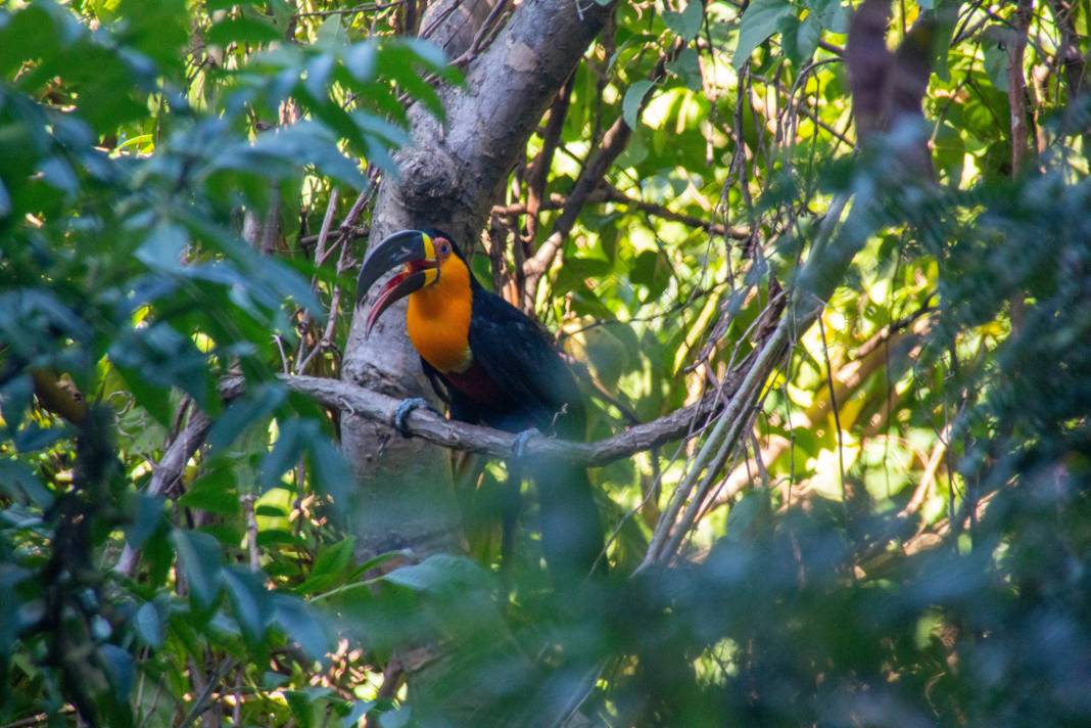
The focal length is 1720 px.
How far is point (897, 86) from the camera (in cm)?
93.8
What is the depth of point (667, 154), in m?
1.979
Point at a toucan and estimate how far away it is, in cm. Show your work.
Location: (491, 378)
Edge pixels: (399, 231), (603, 565)
Size in the image = √((603 − 399)² + (565 − 231)²) = 391 px
Physical size ≈ 43.0 cm
Depth = focal length × physical size ÷ size in the image = 1720 × 43.0 ÷ 391 = 189.2 cm
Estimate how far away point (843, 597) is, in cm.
84.2
